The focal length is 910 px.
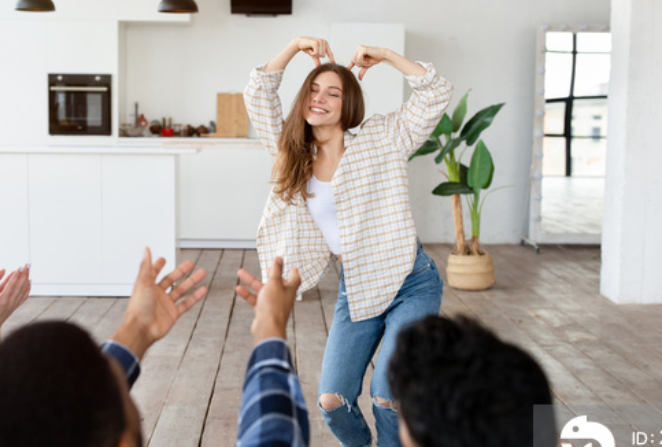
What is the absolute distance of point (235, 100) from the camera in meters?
8.26

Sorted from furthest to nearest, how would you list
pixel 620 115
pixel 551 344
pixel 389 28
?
1. pixel 389 28
2. pixel 620 115
3. pixel 551 344

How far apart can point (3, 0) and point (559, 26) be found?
4.85m

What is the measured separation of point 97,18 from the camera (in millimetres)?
7753

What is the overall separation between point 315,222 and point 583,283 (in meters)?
4.24

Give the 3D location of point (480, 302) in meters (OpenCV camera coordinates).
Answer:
(0.95, 0.50, 5.79)

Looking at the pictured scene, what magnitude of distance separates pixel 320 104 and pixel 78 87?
5.63m

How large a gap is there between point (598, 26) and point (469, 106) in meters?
1.32

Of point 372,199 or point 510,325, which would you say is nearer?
point 372,199

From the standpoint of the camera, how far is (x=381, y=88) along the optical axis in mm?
7908

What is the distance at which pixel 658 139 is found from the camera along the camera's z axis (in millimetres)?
5648

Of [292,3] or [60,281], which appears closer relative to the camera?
[60,281]

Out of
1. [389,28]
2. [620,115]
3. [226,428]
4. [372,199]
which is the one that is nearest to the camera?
[372,199]

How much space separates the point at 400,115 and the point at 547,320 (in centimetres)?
287

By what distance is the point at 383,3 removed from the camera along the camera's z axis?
27.3ft

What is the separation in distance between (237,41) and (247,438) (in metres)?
7.37

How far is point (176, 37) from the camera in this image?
8211mm

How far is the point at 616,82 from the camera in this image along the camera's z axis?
5732 millimetres

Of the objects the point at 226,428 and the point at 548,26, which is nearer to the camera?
the point at 226,428

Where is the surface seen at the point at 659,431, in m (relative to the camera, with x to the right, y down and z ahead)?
(1.21, 0.77, 3.36)

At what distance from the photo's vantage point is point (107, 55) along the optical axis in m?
7.79

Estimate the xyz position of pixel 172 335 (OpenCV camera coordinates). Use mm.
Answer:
(-843, 592, 4790)

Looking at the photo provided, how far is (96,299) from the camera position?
5.74 m
